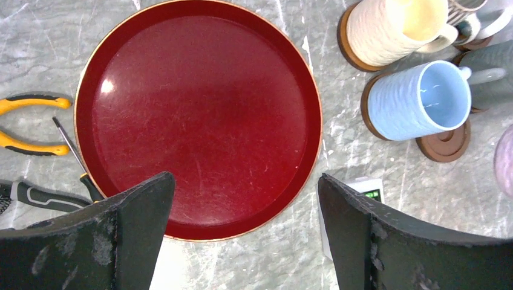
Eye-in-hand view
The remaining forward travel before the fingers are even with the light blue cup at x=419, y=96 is 16.6 centimeters.
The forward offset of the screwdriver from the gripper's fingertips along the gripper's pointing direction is 7.4 centimeters.
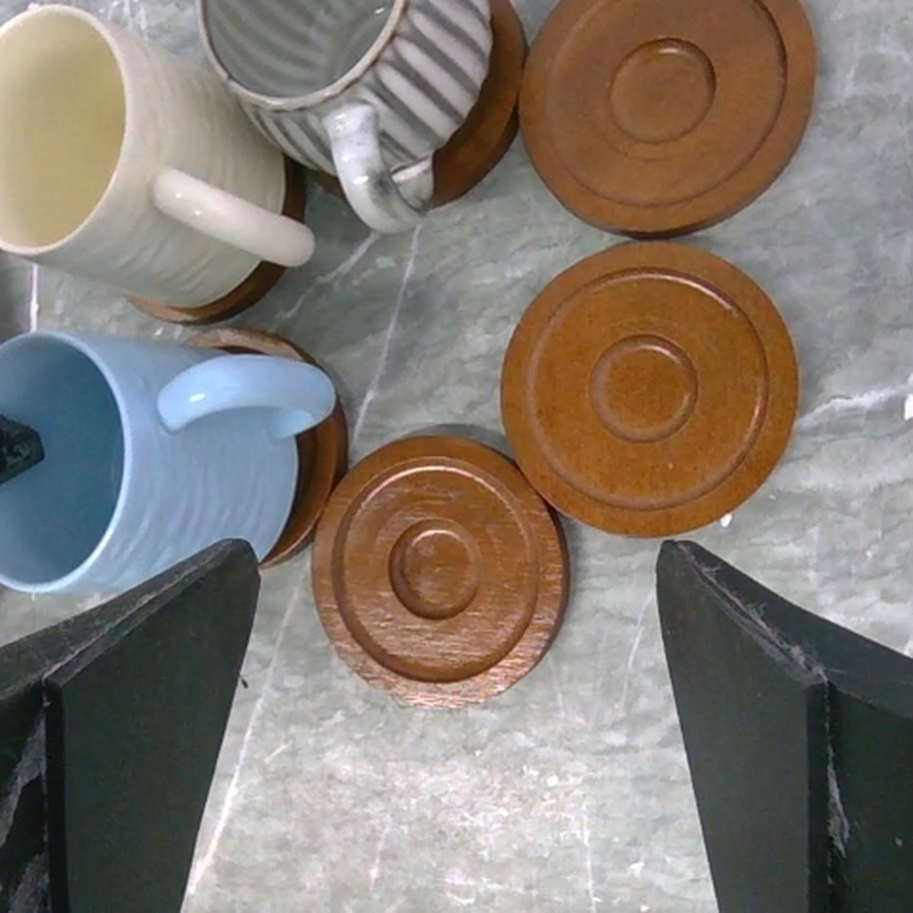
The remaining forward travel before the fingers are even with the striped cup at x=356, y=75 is 18.2 centimeters.
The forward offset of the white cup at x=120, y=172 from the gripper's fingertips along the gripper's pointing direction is 17.3 centimeters.
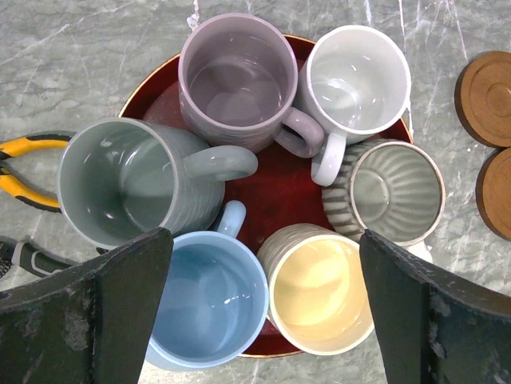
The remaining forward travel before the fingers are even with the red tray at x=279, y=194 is 13.8 centimeters.
